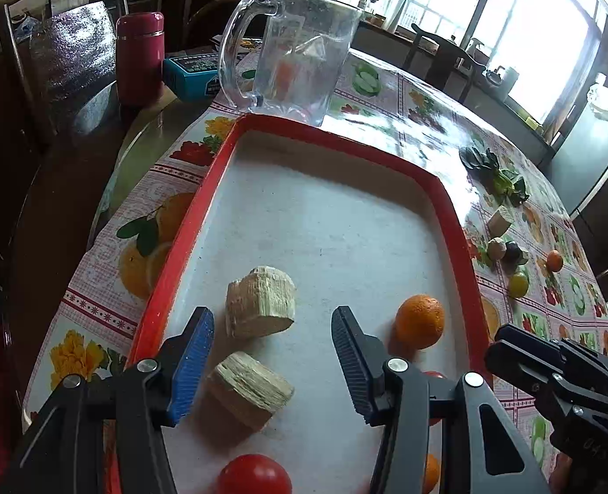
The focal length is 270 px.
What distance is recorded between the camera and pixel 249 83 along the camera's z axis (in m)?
0.270

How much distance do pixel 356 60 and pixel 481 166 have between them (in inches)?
10.63

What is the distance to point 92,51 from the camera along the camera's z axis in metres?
0.315

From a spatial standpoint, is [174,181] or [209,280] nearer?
[209,280]

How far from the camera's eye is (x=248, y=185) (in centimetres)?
20.0

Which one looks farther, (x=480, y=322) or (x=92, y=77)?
(x=92, y=77)

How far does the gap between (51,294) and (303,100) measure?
0.272 m

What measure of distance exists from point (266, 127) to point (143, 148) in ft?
0.378

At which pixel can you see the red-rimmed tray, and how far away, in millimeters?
(180,235), 127 millimeters

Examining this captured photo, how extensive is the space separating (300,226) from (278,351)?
0.090 m

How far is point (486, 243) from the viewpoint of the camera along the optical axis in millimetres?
273

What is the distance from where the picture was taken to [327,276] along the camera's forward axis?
17.7cm

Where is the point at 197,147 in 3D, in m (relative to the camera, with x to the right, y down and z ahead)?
(-0.092, -0.088, 0.216)

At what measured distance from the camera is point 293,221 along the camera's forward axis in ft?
0.638

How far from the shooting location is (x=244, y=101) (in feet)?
0.698

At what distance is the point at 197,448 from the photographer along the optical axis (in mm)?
96

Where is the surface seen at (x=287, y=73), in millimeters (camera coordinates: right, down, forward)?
(-10, -153, 206)

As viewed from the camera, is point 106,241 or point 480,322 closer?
point 106,241
